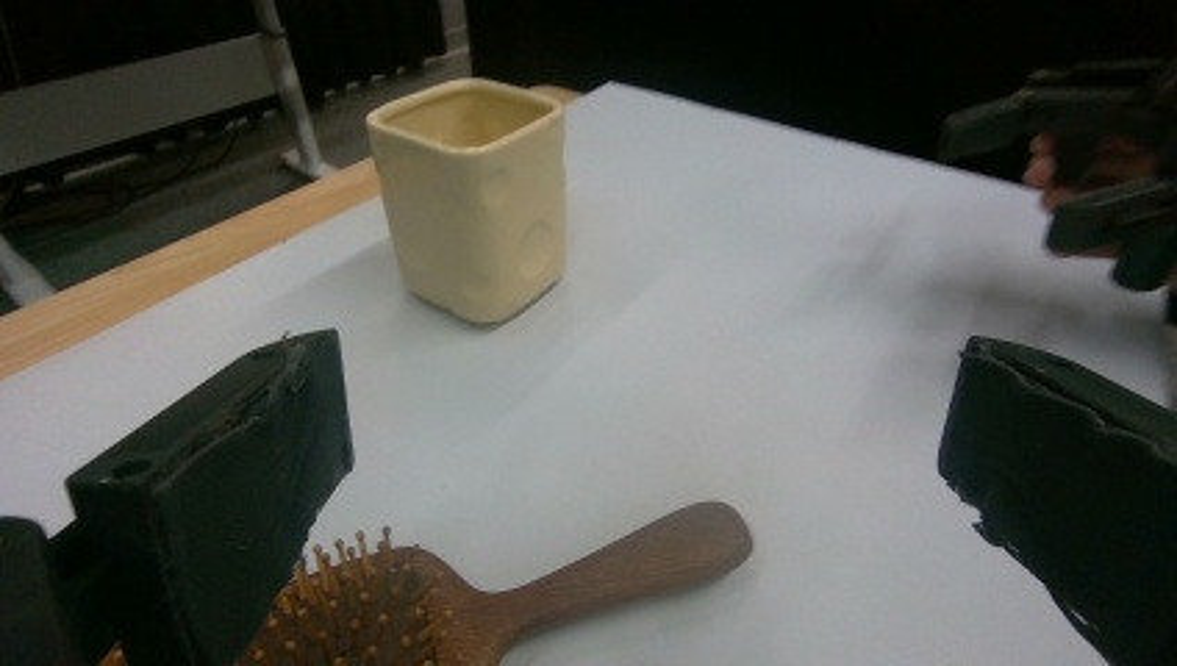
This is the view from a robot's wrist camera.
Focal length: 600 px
Comparing the handle at (x=692, y=545) and the cup, the smaller distance from the camera belongs to the handle.
In real life, the cup is about 5 in long.
The estimated width of the cup is 4 in.
Looking through the camera, the wooden hairbrush at (x=381, y=609) is about 8 in away.
A straight line from the wooden hairbrush at (x=381, y=609) to the cup at (x=509, y=242) would be 7 in long.
